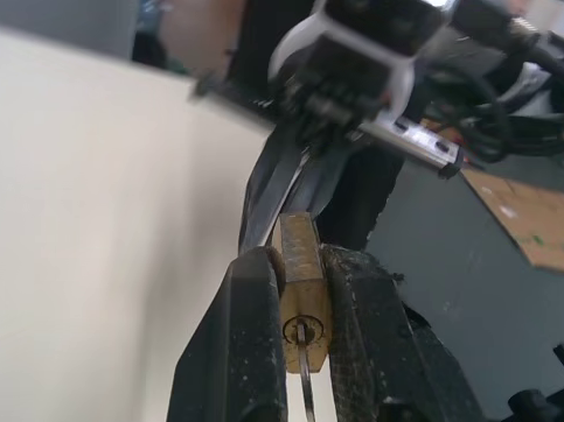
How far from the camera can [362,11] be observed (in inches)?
6.36

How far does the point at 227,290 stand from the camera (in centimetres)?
7.8

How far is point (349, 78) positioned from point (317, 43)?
0.02 metres

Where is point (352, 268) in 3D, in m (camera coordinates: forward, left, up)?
(0.085, -0.013, -0.011)

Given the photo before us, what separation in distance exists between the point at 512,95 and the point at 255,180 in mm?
152

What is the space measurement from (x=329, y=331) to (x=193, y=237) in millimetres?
244

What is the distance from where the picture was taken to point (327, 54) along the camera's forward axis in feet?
0.58

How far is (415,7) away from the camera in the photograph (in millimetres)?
152

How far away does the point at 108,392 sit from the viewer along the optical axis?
214 millimetres

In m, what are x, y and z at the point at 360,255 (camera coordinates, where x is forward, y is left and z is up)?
(0.092, -0.015, -0.009)

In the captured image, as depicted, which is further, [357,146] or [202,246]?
[202,246]

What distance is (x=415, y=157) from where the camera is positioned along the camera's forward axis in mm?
199

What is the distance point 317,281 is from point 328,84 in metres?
0.11

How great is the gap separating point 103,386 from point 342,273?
7.06 inches

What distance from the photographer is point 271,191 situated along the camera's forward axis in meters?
0.18

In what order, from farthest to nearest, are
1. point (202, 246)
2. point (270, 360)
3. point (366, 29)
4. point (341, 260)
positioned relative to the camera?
point (202, 246) → point (366, 29) → point (341, 260) → point (270, 360)

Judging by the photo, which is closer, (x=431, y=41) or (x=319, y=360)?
(x=319, y=360)

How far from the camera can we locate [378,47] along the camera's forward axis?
170 millimetres

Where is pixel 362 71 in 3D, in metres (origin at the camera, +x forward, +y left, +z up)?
(0.177, -0.031, 0.053)

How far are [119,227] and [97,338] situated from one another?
3.64 inches

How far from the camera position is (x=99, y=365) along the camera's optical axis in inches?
8.78

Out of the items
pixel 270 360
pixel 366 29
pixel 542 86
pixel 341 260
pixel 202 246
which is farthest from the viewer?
pixel 202 246

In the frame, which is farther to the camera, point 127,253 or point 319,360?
point 127,253
